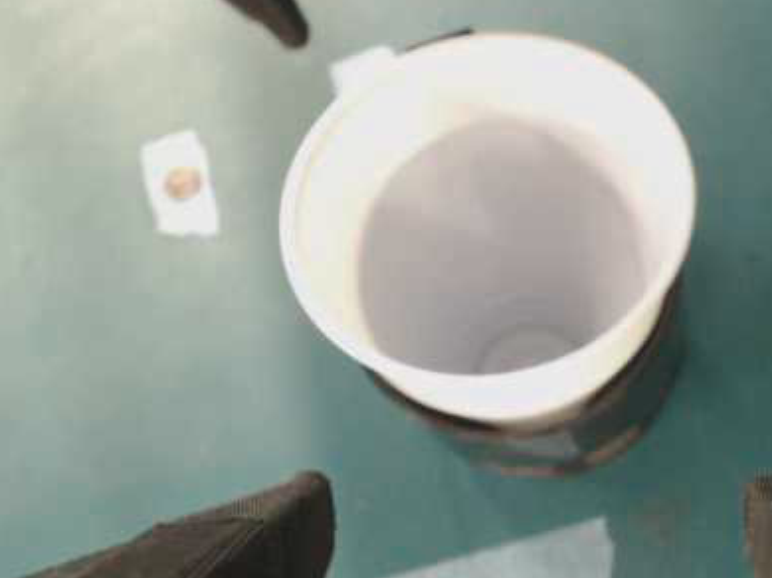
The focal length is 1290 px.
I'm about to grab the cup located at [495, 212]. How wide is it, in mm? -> Approx. 76 millimeters
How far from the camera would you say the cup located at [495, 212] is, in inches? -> Approx. 11.4 inches
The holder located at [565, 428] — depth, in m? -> Approx. 0.263 meters
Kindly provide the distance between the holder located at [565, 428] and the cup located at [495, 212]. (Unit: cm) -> Approx. 5.8 centimeters
